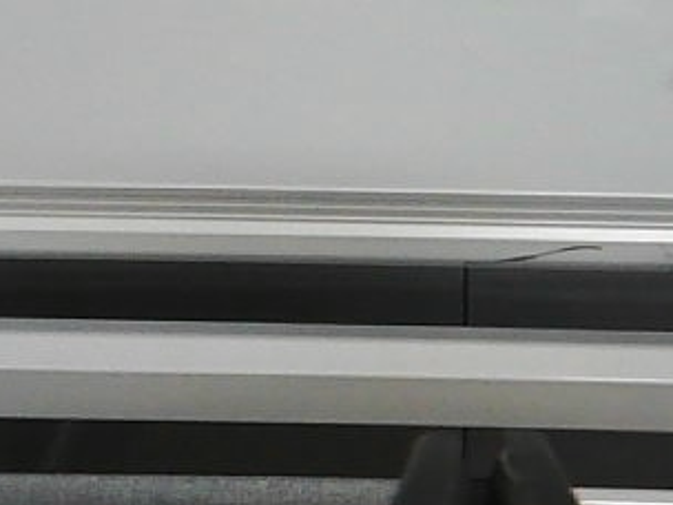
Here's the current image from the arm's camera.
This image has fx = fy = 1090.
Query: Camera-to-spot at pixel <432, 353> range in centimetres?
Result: 28.6
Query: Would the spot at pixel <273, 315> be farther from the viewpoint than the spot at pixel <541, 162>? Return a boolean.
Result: true
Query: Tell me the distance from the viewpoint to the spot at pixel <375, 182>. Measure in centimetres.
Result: 25.3
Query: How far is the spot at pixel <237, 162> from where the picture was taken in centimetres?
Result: 25.4
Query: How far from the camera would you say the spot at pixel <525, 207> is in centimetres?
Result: 25.1
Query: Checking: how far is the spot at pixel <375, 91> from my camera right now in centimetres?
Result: 23.8
